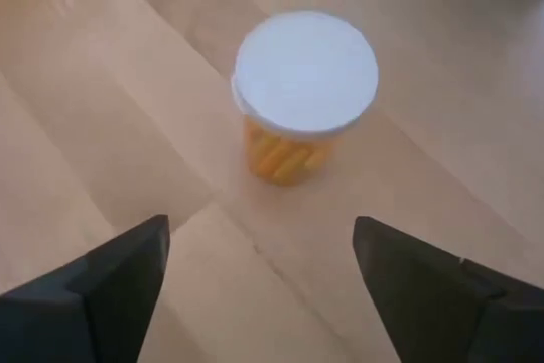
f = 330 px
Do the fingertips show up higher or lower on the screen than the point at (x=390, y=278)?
The fingertips are higher in the photo.
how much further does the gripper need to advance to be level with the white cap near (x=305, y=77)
12 millimetres or so.
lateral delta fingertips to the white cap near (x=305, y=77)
Just about 13 millimetres to the right.
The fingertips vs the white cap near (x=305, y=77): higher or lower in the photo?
In the photo, the fingertips appear lower than the white cap near (x=305, y=77).
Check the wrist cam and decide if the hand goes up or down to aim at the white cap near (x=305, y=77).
The gripper should go up.
